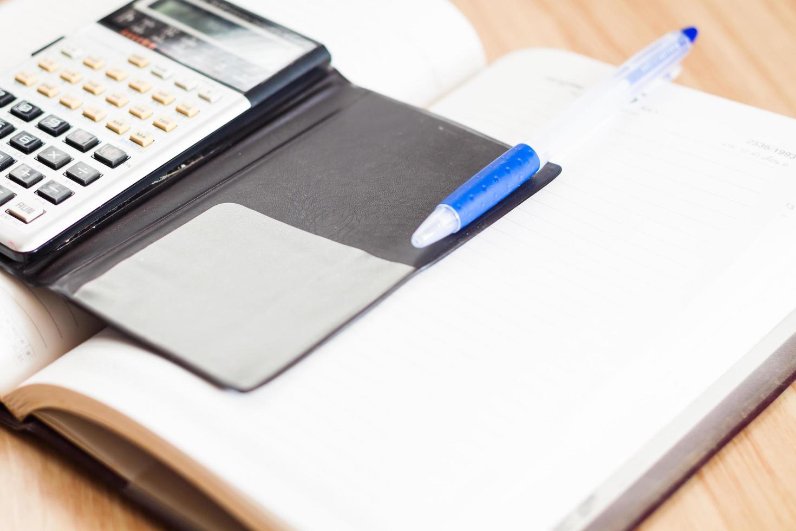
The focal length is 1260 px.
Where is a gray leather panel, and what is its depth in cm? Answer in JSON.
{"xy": [240, 291], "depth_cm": 38.8}
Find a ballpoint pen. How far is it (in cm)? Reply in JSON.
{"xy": [555, 137], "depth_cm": 45.2}
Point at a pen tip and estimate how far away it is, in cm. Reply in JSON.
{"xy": [436, 226], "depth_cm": 40.7}
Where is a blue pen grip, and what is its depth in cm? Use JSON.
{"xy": [494, 183], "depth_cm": 42.0}
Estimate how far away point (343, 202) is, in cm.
42.3
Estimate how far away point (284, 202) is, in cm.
42.3
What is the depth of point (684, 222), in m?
0.42
